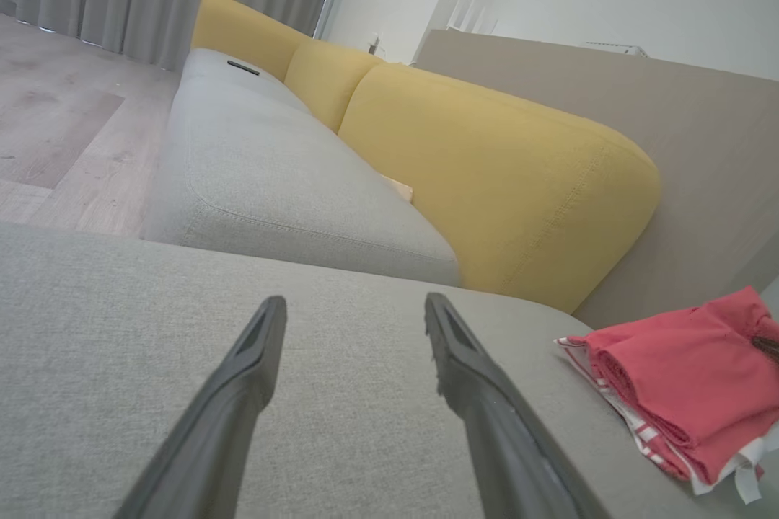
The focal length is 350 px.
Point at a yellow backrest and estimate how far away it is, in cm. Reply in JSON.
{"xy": [537, 186], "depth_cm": 66.9}
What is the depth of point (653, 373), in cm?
33.1
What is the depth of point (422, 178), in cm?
96.3
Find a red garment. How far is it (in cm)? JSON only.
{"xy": [678, 359], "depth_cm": 33.8}
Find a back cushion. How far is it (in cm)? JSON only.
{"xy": [328, 67], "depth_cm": 173.3}
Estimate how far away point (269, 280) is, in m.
0.31
